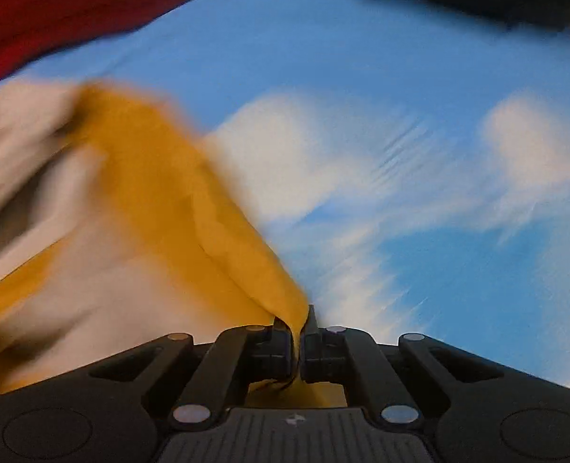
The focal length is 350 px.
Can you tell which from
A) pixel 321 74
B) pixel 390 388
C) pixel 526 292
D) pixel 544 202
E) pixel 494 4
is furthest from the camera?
pixel 494 4

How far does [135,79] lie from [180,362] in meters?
0.368

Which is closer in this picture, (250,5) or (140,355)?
(140,355)

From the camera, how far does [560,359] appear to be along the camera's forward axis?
0.575ft

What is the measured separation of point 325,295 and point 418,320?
6.0 cm

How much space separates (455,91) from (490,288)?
219mm

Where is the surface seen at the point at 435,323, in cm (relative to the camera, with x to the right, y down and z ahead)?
(9.2, 5.7, 19.9)

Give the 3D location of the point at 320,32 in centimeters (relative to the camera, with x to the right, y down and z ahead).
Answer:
(4.1, -24.4, 38.5)

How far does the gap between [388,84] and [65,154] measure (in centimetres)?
30.4

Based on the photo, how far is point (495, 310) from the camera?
0.200m

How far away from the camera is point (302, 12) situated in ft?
1.378

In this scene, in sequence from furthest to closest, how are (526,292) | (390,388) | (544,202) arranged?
(544,202) > (526,292) > (390,388)

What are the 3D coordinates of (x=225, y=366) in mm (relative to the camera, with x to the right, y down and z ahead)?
(-14, 31, 77)

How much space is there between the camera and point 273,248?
0.232 meters

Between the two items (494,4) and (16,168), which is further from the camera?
(494,4)

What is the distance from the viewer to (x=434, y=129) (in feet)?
0.944

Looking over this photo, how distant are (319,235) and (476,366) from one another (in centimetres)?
16.8

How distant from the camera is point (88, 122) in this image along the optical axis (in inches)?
10.15

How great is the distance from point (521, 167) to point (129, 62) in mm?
447

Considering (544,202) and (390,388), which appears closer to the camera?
(390,388)

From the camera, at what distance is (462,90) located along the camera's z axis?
0.320 meters

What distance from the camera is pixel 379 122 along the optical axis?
292 mm

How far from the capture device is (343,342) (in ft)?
0.315
